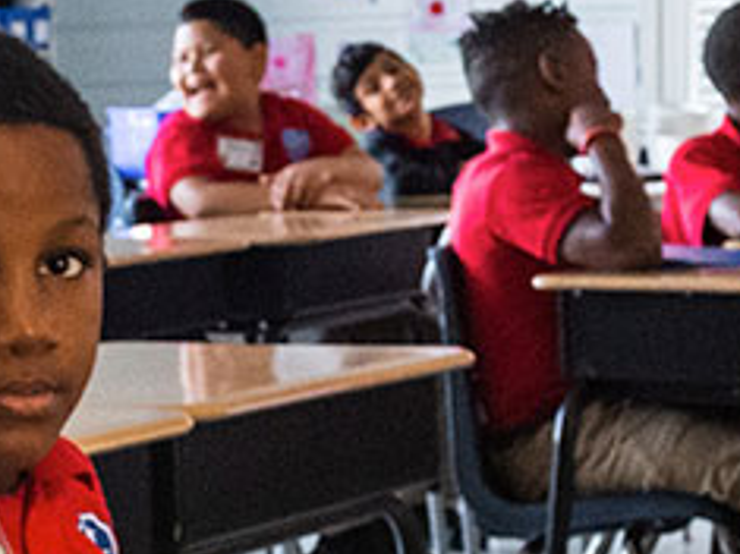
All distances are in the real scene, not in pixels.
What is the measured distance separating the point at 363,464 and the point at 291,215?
2696mm

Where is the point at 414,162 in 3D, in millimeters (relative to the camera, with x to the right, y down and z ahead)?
(102, -278, 7016)

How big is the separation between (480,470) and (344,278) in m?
1.55

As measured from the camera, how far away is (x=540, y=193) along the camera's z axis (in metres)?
4.46

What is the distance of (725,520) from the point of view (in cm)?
396

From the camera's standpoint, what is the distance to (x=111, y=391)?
306cm

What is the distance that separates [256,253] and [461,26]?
13.3 ft

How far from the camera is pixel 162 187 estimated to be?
6.50 metres

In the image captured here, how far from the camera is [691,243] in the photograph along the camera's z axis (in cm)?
540

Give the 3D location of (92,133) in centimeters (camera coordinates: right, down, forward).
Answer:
(-17, -9, 171)

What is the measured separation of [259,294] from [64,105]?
12.5 feet

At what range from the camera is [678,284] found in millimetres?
4087

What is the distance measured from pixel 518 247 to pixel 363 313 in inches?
51.9

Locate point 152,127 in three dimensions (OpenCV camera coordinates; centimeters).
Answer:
(-63, -43, 828)

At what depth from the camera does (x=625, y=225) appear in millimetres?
4270

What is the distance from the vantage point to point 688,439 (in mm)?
4082

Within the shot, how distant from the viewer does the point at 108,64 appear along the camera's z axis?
10179 millimetres
